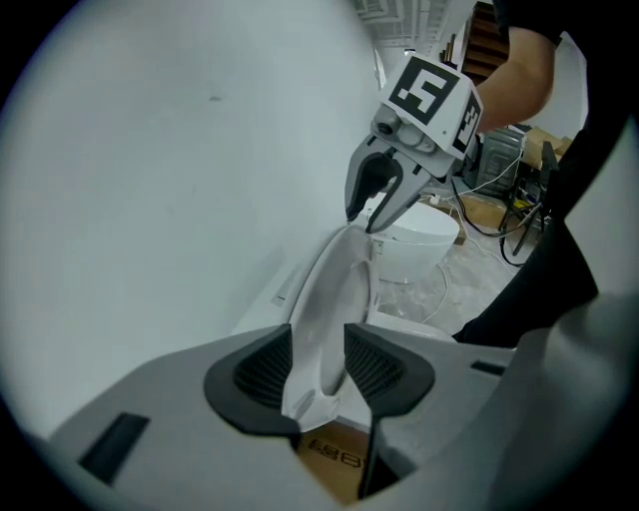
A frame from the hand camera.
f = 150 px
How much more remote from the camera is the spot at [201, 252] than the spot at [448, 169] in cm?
12.5

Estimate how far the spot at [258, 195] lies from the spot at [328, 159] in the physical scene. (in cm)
41.0

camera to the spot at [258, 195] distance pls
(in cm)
32.4

